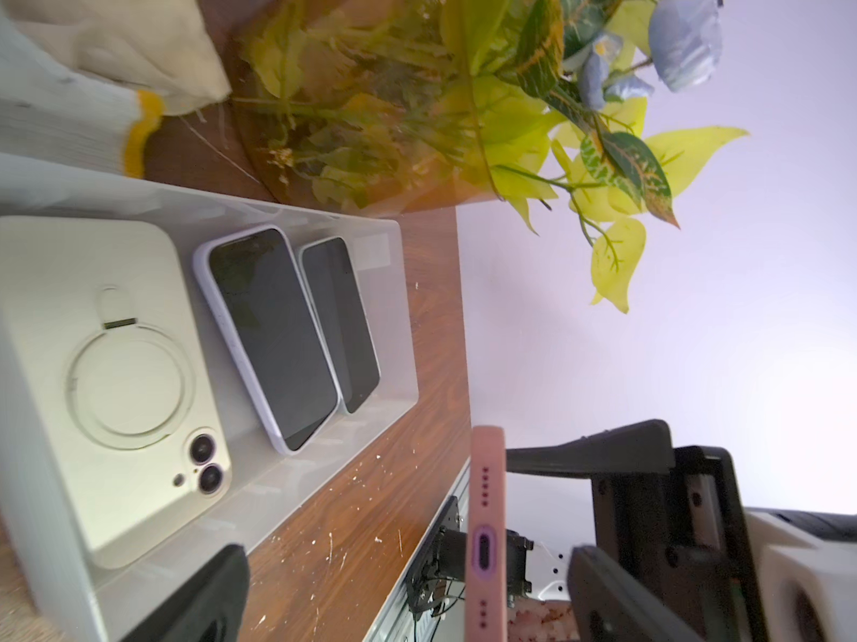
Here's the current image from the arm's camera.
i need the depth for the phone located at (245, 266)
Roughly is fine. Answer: 24 cm
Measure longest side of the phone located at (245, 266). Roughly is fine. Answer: 15 cm
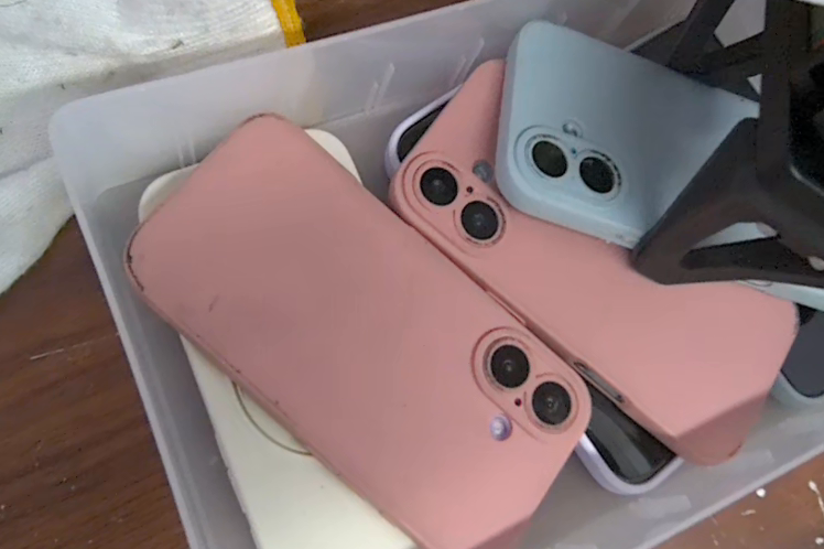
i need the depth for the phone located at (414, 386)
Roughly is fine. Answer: 24 cm
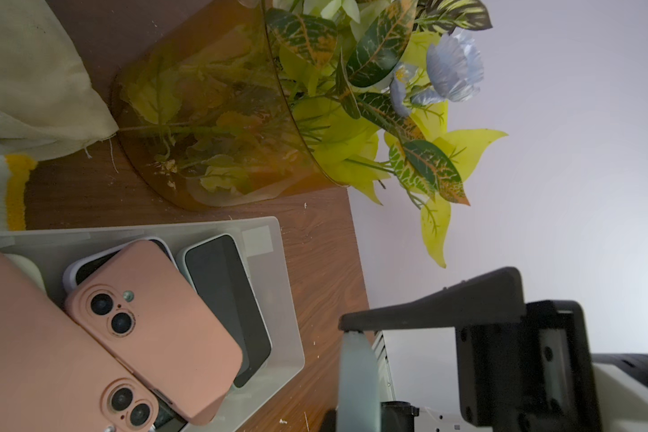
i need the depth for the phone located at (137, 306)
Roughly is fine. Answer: 22 cm
